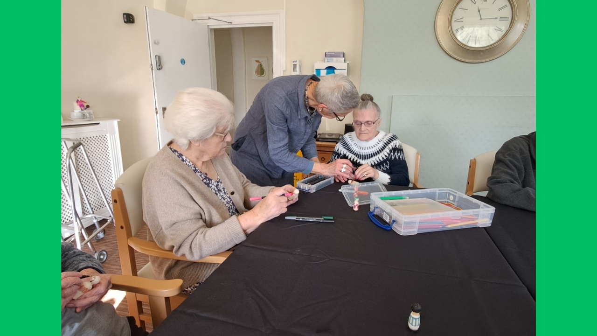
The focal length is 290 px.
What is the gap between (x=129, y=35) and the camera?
309 cm

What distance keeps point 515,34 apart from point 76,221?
378 cm

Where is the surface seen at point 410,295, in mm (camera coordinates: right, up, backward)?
(269, -306, -701)

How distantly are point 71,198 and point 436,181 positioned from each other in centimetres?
313

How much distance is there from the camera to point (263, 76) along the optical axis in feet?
17.1

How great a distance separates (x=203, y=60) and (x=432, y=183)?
3.04m

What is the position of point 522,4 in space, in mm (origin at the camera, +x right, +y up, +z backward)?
(1857, 1351, -2426)

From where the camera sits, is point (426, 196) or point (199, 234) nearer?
point (199, 234)

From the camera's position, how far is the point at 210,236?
3.37 ft

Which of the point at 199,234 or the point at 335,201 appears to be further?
the point at 335,201

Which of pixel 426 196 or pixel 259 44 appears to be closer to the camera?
pixel 426 196

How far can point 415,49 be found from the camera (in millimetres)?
2742

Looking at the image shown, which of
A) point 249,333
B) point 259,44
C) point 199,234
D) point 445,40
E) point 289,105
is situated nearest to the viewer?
point 249,333

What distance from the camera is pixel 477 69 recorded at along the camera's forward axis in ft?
8.68

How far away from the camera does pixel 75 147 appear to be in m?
2.05

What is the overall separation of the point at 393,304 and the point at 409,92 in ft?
8.41

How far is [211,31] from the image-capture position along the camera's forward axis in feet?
12.7

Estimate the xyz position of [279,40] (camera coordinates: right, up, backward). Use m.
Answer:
(-0.22, 1.49, -3.42)

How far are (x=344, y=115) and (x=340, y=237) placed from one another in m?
0.83

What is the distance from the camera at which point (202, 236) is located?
1.03m

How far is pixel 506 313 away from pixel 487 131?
253cm

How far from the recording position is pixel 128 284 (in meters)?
0.88

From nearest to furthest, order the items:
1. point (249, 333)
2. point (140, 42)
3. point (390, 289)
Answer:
point (249, 333)
point (390, 289)
point (140, 42)
